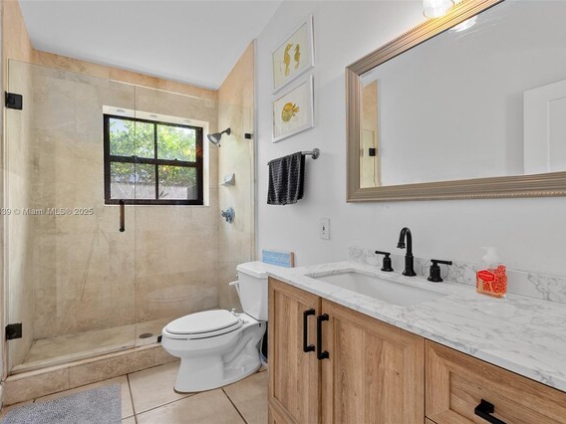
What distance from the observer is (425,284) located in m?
1.06

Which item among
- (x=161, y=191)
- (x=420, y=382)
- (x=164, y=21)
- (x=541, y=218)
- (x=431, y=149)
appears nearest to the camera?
(x=420, y=382)

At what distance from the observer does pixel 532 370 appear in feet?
1.59

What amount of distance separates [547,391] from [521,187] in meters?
0.64

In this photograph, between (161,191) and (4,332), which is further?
(161,191)

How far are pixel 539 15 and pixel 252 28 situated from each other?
1.96m

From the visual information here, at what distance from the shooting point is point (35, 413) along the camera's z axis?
1.62 m

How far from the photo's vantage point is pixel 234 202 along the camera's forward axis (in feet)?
9.07

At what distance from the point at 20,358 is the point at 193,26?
2.65 meters

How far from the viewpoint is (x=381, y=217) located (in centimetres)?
136

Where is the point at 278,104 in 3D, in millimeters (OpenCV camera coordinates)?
(-33, -788, 2113)

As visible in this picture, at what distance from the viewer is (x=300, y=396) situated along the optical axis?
1106 millimetres

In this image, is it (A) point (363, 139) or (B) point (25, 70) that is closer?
(A) point (363, 139)

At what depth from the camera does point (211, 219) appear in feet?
9.68

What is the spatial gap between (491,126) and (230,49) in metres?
2.28

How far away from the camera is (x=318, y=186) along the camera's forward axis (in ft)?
5.71

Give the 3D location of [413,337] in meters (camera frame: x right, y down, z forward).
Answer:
(0.31, 0.30, 0.69)

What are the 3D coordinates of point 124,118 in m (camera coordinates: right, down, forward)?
(-1.41, -0.83, 2.58)

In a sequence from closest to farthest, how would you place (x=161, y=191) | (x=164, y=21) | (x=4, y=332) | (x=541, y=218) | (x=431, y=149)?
(x=541, y=218)
(x=431, y=149)
(x=4, y=332)
(x=164, y=21)
(x=161, y=191)

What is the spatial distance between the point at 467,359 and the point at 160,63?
3106 mm

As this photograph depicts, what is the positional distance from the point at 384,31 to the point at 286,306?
1.31 m

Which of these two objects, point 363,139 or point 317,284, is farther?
point 363,139

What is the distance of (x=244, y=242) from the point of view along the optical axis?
2.61m
